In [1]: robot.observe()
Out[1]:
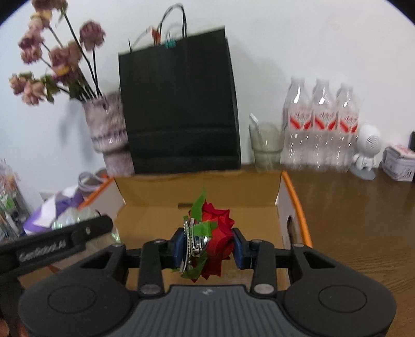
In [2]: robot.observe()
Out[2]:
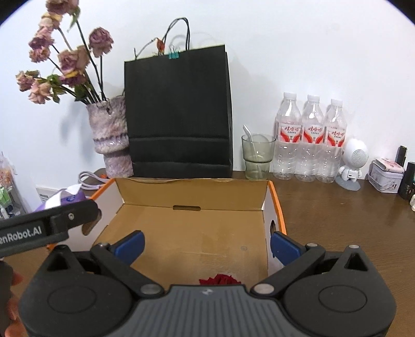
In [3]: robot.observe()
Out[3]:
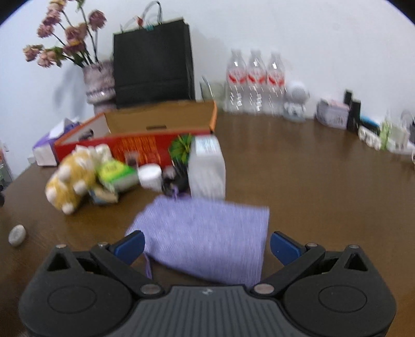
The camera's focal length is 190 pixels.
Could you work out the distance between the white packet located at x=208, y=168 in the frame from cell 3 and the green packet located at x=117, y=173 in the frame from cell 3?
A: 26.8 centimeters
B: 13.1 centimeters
B
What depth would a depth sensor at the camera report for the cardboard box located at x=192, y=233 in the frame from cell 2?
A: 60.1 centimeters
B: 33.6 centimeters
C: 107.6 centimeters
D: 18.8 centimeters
B
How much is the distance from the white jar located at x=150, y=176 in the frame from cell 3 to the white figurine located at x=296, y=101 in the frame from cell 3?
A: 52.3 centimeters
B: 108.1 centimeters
A
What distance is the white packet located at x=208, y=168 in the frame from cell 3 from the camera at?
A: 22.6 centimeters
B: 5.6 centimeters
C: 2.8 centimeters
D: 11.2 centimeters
A
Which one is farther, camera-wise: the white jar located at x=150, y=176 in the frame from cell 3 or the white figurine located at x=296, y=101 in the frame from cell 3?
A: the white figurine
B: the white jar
A
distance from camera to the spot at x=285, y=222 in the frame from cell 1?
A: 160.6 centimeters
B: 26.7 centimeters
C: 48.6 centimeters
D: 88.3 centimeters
B
